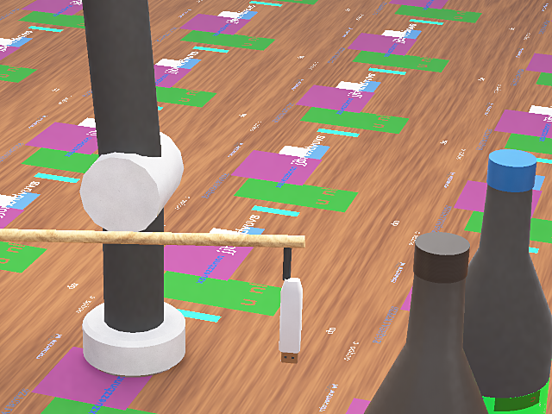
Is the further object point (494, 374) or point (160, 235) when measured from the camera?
point (494, 374)

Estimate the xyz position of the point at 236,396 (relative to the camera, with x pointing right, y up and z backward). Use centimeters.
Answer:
(-3.3, -15.7, -125.7)

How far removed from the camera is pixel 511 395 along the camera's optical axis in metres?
0.972

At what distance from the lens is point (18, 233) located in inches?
28.83

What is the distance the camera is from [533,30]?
2.259 m

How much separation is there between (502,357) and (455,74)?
1.134 m

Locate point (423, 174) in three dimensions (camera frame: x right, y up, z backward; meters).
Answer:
(0.167, 0.037, -1.720)

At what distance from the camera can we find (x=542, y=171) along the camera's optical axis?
68.50 inches

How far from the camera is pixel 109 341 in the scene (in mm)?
1269

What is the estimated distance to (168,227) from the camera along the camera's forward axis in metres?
1.566

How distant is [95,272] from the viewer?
146.4cm

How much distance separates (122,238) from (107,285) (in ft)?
1.816

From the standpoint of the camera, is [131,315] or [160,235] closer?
[160,235]

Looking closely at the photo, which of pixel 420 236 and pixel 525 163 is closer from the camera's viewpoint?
pixel 420 236

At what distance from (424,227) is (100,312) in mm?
418

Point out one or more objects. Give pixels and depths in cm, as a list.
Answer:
- bottle (508, 296): 95.8 cm

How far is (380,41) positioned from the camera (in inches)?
85.99

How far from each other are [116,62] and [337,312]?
35.2 cm
